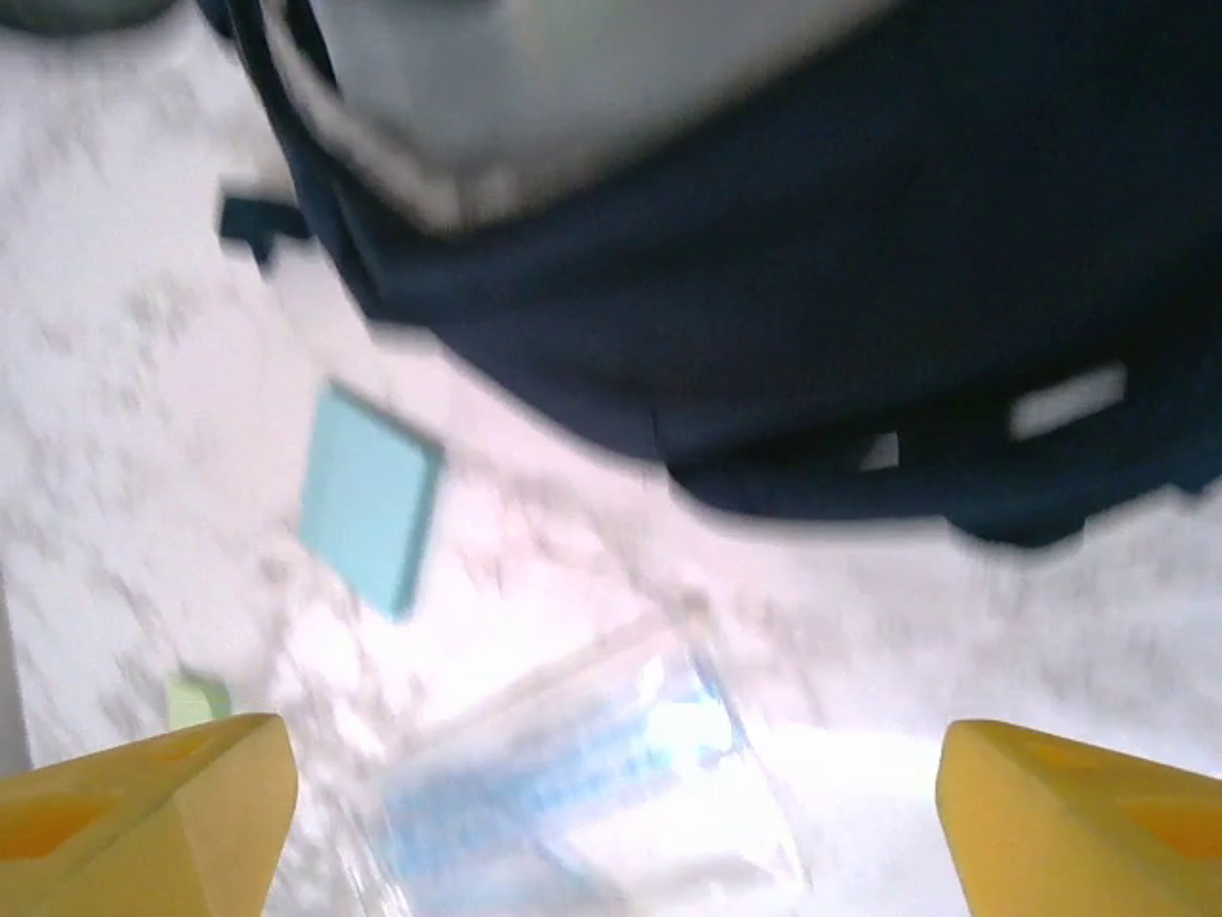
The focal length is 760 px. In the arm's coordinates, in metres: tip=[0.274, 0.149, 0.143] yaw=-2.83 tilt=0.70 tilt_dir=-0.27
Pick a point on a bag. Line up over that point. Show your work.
Bag: pixel (833, 287)
Spot straight below the gripper: (901, 561)
Offset right in the picture ~ 0.004 m
Offset up in the picture ~ 0.064 m
Picture right, in the arm's axes = (cos(yaw), sin(yaw)) = (cos(-2.83), sin(-2.83)) = (-0.952, -0.307)
Picture up, in the arm's axes = (-sin(yaw), cos(yaw)) = (0.307, -0.952)
Move = offset right * picture right + offset up * picture up = 0.004 * (-0.952, -0.307) + 0.064 * (0.307, -0.952) = (0.016, -0.062) m
New position = tip + move = (0.274, 0.149) + (0.016, -0.062) = (0.290, 0.087) m
Distance to move = sqrt(0.016**2 + (-0.062)**2) = 0.064 m
Lined up already (within 0.02 m)? 0.064 >= 0.02, so no
